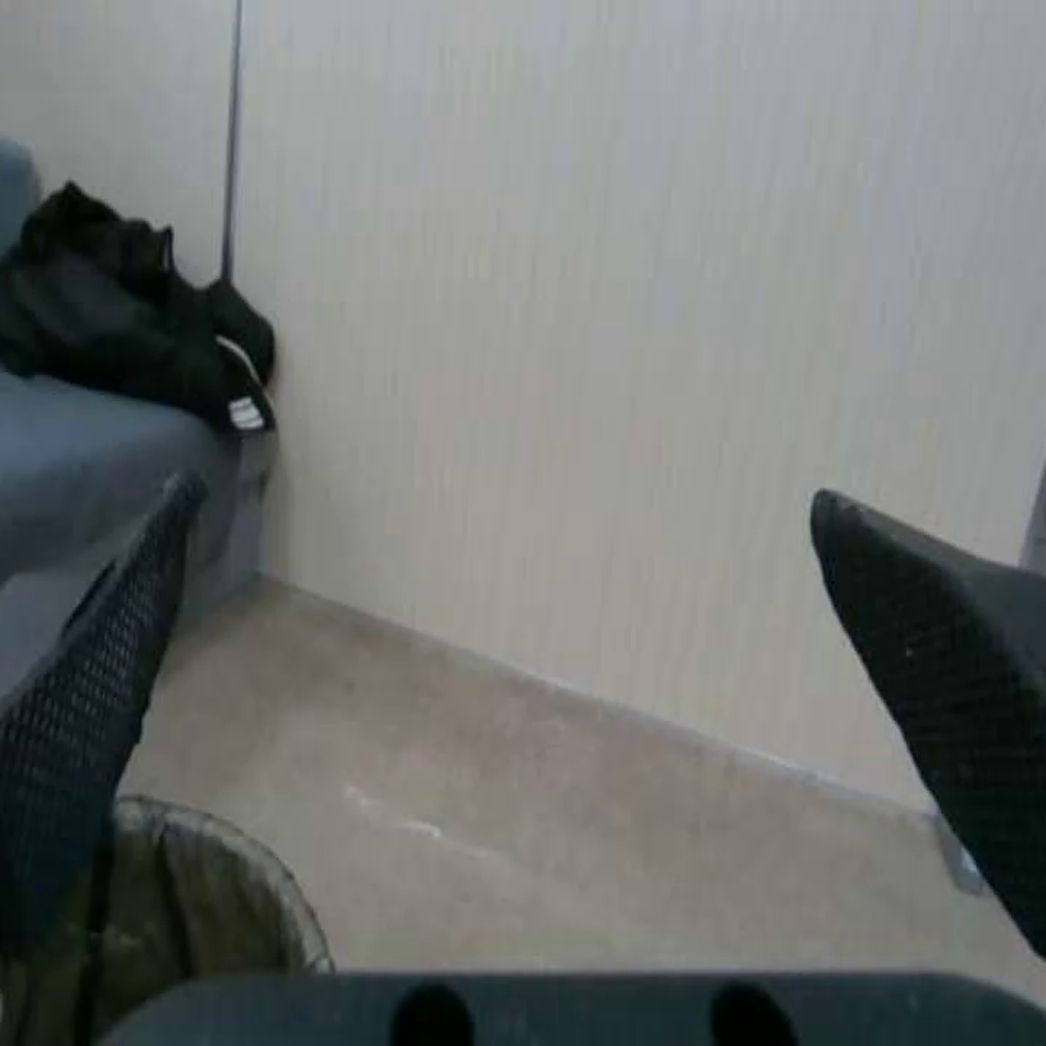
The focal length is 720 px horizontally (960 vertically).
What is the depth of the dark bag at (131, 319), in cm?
117.1
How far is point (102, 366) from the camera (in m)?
1.06
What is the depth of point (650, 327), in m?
1.10
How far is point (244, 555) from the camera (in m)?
1.32
